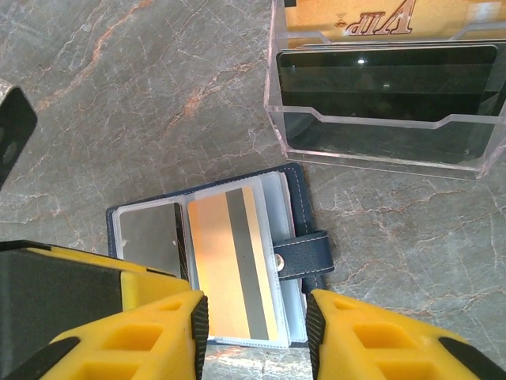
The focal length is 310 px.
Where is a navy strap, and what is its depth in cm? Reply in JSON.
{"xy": [306, 255], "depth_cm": 16.5}
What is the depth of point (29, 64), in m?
0.294
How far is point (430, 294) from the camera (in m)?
0.157
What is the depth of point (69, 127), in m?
0.267
